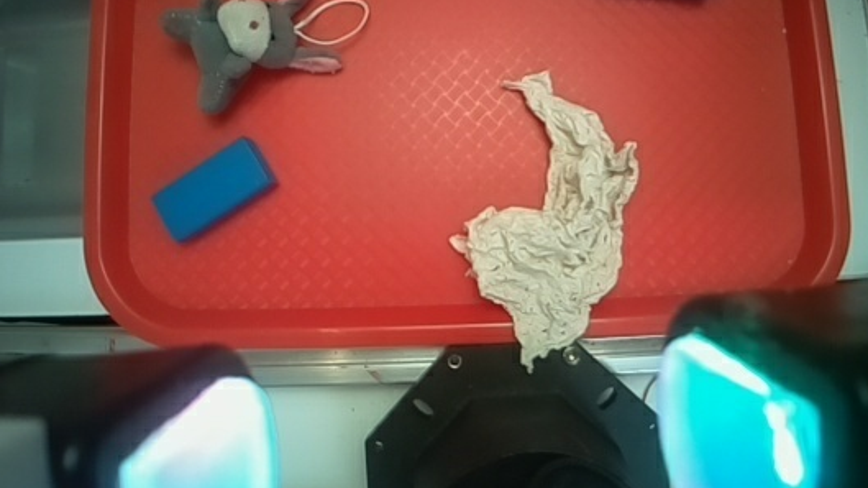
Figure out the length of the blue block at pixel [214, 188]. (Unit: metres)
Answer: 0.063m
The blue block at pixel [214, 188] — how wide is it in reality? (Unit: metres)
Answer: 0.031m
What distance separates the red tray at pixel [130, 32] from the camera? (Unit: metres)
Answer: 0.289m
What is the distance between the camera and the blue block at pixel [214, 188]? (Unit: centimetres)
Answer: 27.7cm
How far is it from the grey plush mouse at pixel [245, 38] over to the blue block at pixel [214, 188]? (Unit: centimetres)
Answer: 7.8cm
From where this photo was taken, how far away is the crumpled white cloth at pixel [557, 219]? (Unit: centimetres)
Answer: 27.9cm
